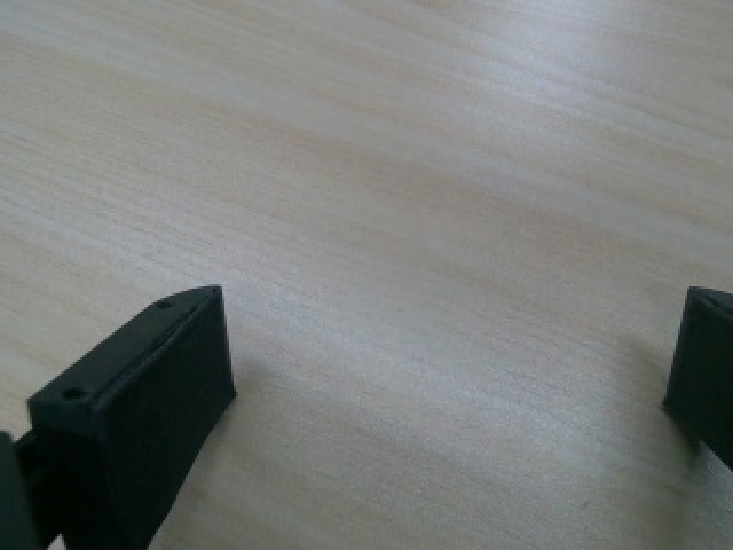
Input: What's the distance from my viewpoint to the spot at pixel 17,42?
Options: 7.6 centimetres | 15.8 centimetres | 32.7 centimetres | 67.6 centimetres
Output: 15.8 centimetres
Input: By what amount is the spot at pixel 191,255 deeper than the spot at pixel 718,486?
Options: 3.1 centimetres | 8.0 centimetres | 1.9 centimetres | 5.0 centimetres
Output: 3.1 centimetres
Input: Distance from the spot at pixel 330,482 to the spot at pixel 420,124?
Options: 9.1 centimetres | 6.3 centimetres
Output: 9.1 centimetres
Input: From the camera, how far is the spot at pixel 184,262?
Options: 11.8 centimetres | 4.8 centimetres | 7.5 centimetres
Output: 11.8 centimetres
